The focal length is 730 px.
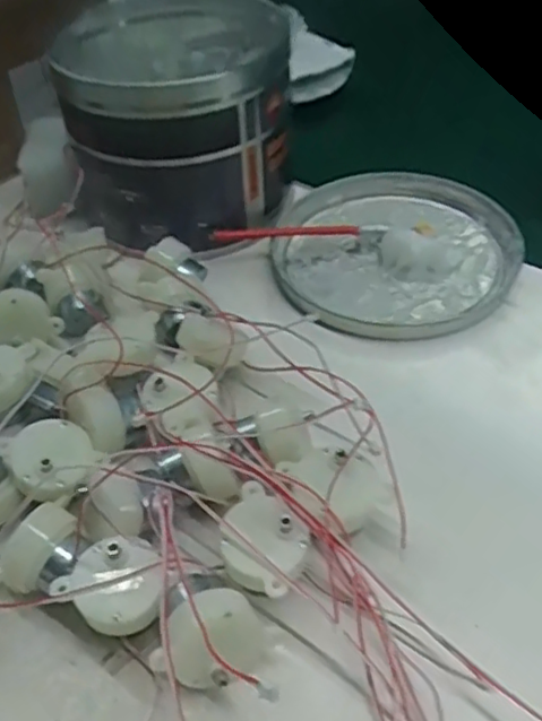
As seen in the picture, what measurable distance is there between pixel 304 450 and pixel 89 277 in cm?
15.4

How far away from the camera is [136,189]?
386 mm

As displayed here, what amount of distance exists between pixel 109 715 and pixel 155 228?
25.7cm

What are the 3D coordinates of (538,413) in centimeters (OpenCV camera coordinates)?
(11.8, 2.3, 32.7)

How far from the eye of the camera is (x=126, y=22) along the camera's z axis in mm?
416

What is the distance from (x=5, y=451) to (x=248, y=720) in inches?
5.35

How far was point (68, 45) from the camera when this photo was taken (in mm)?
415

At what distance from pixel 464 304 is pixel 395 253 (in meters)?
0.049

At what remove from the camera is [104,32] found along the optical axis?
430mm

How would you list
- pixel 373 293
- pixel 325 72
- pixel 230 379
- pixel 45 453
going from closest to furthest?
pixel 45 453 < pixel 230 379 < pixel 373 293 < pixel 325 72

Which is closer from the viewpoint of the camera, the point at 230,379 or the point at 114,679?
the point at 114,679

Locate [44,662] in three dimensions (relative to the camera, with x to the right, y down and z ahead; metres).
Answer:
(-0.080, 0.107, 0.251)

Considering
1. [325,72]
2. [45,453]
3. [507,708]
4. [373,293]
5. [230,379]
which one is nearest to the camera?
[507,708]

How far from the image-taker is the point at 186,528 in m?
0.292

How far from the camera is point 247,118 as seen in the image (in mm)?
370

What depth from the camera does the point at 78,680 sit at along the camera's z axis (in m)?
0.247

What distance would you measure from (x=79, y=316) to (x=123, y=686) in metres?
0.179

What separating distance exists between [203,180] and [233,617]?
24.9cm

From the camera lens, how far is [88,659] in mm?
253

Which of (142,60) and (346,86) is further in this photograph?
(346,86)

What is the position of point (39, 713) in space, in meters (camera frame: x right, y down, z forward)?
(-0.077, 0.118, 0.237)

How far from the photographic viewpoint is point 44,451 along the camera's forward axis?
0.282 m

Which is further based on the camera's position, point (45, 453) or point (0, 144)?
point (0, 144)
